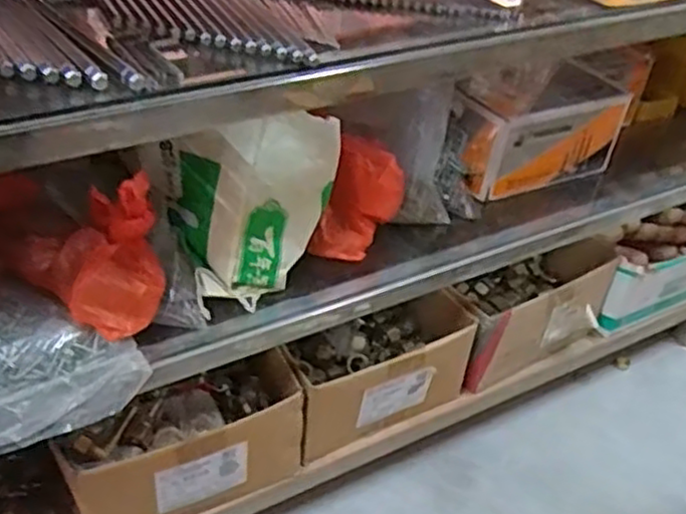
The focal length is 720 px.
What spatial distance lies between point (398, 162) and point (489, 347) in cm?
26.1

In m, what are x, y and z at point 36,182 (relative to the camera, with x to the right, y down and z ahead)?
(-0.231, -0.056, 0.534)

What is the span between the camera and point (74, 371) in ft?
1.684

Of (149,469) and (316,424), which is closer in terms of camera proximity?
(149,469)

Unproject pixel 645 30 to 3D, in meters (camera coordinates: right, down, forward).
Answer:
(0.241, -0.179, 0.604)

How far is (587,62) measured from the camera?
826 millimetres

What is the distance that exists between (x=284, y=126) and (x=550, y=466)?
60.0cm

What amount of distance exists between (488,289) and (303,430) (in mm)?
334

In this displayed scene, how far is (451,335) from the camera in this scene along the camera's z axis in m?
0.758

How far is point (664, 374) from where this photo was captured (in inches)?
41.67

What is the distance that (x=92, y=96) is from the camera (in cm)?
41.9

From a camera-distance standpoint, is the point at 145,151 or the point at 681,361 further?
the point at 681,361

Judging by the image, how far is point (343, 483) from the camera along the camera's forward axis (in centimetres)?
84.4

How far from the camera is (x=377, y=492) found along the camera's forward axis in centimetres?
84.7

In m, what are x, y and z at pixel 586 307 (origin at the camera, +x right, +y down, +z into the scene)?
(0.294, 0.063, 0.883)

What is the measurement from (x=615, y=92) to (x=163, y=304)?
1.692ft

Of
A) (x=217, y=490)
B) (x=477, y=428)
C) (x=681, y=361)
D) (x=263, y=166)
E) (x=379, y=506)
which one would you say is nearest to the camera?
(x=263, y=166)

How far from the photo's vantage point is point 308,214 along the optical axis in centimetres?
60.6

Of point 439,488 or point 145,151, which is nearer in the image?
point 145,151

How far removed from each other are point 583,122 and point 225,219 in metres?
0.397

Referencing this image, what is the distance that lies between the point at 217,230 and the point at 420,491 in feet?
1.509

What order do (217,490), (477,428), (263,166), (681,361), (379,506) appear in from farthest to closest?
(681,361) → (477,428) → (379,506) → (217,490) → (263,166)

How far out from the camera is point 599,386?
1.031m
